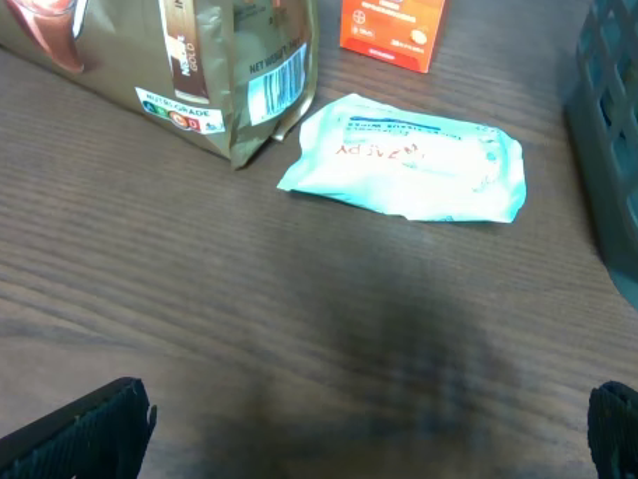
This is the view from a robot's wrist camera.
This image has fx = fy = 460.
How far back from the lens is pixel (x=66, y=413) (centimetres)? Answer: It's about 8.0 centimetres away.
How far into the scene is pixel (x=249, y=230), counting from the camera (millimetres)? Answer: It's about 240 millimetres away.
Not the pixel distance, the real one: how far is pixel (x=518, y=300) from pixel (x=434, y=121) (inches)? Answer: They're about 4.2 inches apart.
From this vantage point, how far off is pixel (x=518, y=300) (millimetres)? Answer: I'd say 219 millimetres.
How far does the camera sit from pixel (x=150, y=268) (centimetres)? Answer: It's about 22.7 centimetres away.
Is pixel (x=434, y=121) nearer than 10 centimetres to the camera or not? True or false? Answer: false
